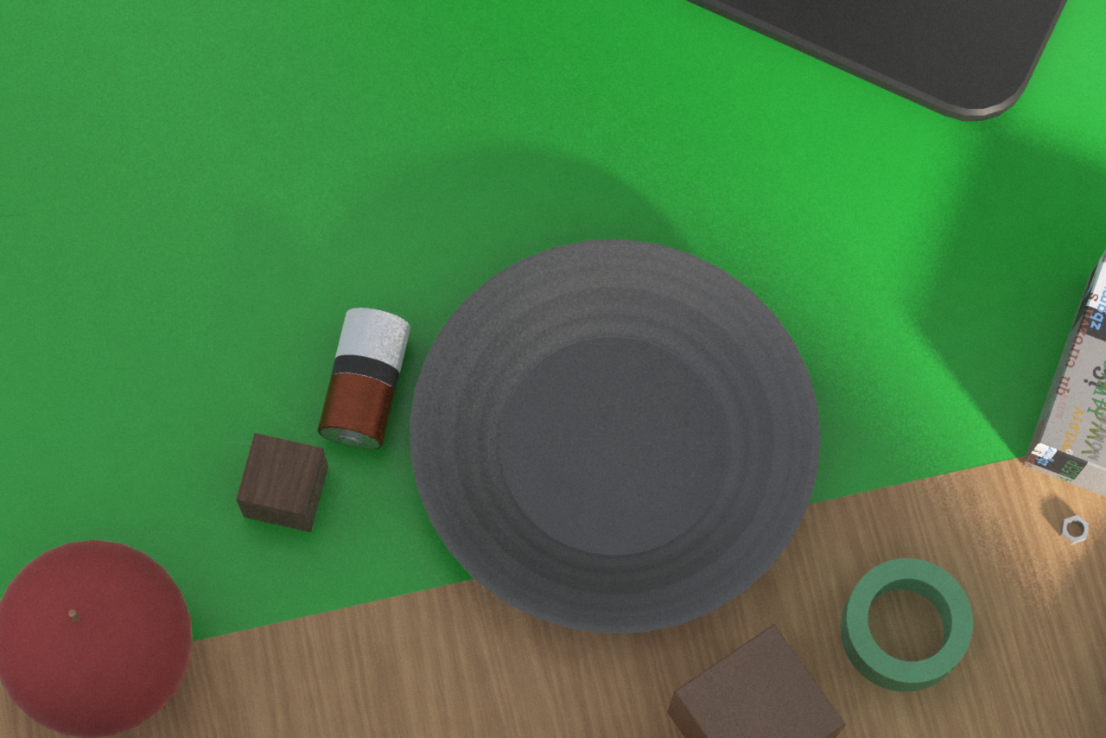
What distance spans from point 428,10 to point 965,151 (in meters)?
0.230

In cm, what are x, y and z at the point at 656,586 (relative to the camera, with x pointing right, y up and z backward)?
(3.9, -8.3, -93.0)

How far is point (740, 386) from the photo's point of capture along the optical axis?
0.959 meters

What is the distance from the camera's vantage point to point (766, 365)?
955 mm

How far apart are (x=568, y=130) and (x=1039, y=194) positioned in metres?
0.195

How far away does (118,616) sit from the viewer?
0.871m

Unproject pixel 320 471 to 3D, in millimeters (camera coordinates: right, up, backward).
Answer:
(-89, -39, -936)

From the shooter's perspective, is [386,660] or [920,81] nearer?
[386,660]

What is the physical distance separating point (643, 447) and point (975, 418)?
0.437 ft

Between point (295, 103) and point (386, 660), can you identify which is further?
point (295, 103)

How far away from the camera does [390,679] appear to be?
0.931m

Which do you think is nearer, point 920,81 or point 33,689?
point 33,689

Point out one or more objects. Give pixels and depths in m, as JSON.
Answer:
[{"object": "nut", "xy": [1079, 523], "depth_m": 0.950}]

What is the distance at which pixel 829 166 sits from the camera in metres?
0.999

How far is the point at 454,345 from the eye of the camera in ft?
3.124

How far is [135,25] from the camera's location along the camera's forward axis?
1014mm

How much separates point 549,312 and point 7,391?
0.217 metres

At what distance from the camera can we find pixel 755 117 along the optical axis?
1005mm
